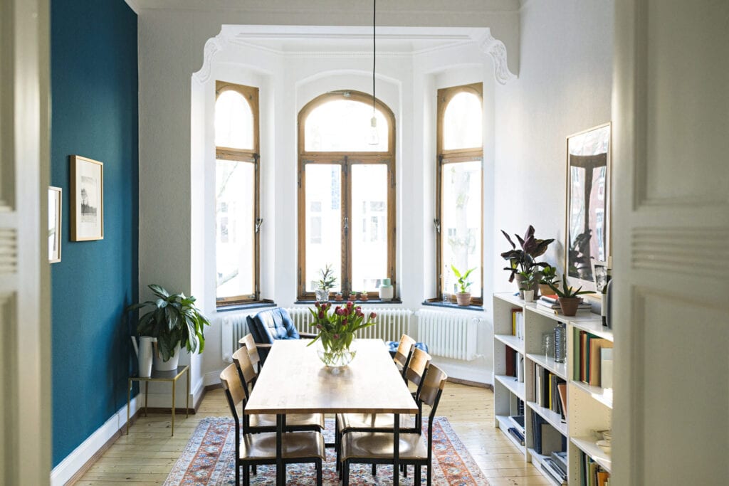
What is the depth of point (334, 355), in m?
4.11
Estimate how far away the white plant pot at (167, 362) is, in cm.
524.2
